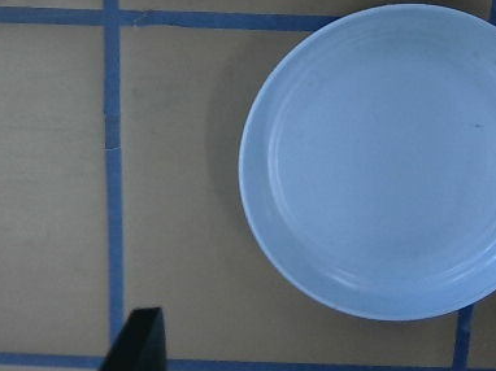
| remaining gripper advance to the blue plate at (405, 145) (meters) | 0.228 |
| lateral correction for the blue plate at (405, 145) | right |
